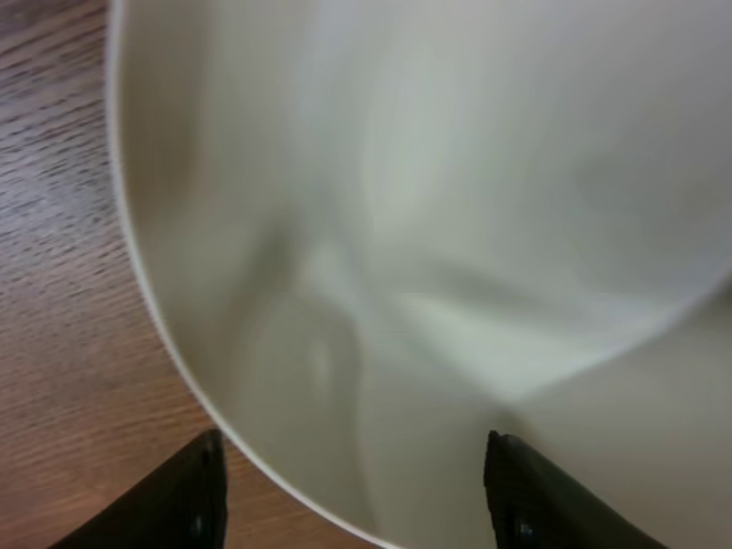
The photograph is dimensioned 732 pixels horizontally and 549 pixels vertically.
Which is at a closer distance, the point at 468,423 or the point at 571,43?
the point at 571,43

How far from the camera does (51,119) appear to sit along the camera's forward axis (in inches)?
5.05

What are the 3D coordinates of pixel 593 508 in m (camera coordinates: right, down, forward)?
(0.030, 0.030, 0.064)

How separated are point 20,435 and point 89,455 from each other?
0.02m

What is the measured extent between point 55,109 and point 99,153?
15 millimetres

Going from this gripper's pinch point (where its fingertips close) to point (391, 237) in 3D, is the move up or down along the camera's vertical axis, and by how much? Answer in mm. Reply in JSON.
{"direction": "up", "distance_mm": 45}

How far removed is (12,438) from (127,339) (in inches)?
2.46

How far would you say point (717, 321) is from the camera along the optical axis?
15.1cm

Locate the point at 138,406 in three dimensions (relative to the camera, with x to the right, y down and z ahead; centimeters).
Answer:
(-7.6, 4.4, 16.6)

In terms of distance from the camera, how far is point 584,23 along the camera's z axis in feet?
0.39

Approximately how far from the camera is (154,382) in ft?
0.53

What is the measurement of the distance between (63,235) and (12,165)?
22 millimetres

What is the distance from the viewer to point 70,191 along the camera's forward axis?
0.14 metres

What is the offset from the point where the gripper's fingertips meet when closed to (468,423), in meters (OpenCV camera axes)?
(0.032, 0.012, 0.060)

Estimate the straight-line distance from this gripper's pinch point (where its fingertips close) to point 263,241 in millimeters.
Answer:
63

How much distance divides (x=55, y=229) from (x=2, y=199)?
0.02 meters

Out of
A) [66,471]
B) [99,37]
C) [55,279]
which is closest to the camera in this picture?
[99,37]

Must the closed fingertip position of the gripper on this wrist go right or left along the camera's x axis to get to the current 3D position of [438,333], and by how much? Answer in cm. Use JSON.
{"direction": "right", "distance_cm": 2.2}

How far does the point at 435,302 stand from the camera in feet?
0.49

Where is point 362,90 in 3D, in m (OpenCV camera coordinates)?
(-0.001, -0.047, 0.126)

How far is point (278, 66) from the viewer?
12.2 centimetres

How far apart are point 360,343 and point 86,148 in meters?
0.09

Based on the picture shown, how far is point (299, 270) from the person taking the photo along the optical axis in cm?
14.0

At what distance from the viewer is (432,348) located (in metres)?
0.16

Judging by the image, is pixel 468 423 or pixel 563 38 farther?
pixel 468 423

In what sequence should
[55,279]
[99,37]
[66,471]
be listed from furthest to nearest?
[66,471]
[55,279]
[99,37]
